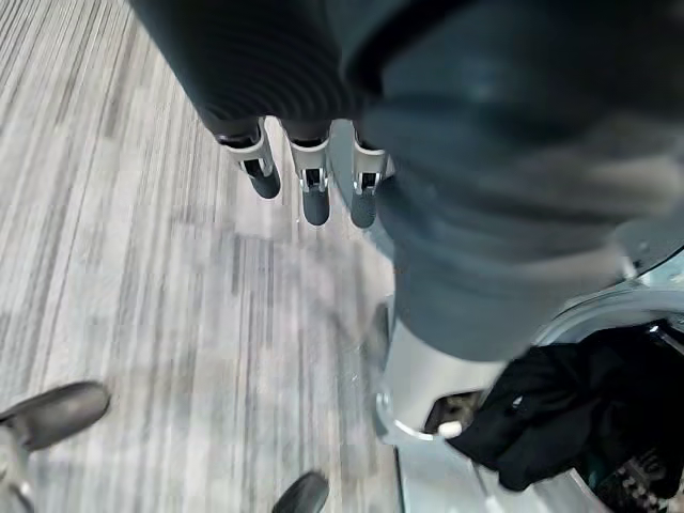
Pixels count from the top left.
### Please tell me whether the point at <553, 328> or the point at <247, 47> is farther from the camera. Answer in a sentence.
Looking at the point at <553, 328> and the point at <247, 47>, the one further back is the point at <553, 328>.

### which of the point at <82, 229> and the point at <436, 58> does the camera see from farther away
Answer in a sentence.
Of the point at <82, 229> and the point at <436, 58>, the one sitting further away is the point at <82, 229>.

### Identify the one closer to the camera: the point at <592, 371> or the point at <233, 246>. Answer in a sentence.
Of the point at <233, 246> and the point at <592, 371>, the one nearer the lens is the point at <592, 371>.

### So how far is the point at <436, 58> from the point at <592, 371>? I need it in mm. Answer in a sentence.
distance from the point at <436, 58> to the point at <592, 371> is roughly 529 millimeters

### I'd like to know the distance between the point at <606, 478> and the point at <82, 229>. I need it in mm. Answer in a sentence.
The point at <606, 478> and the point at <82, 229> sit about 776 millimeters from each other.

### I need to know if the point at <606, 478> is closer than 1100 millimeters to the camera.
Yes

